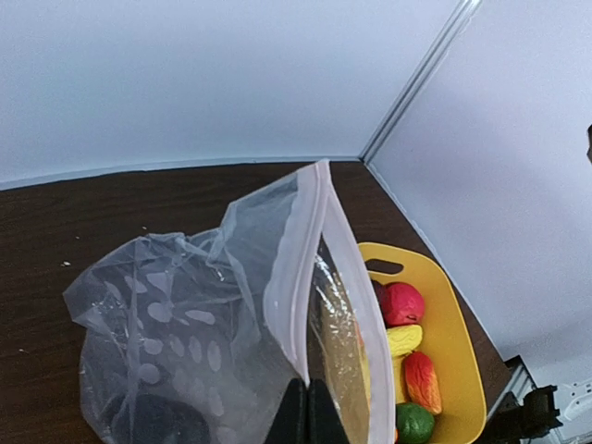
Prompt: So how far away from us is pixel (561, 143) in this picture?
Options: 9.4in | 4.6in | 2.3in | 19.1in
Response: 19.1in

Prompt: Tell me the distance between the camera and pixel (131, 233).
Options: 25.9in | 11.4in | 7.5in | 17.2in
Response: 17.2in

Prompt: If I'm looking through this camera, how far away is pixel (362, 229)?
Options: 26.4in | 8.4in | 14.9in
Response: 26.4in

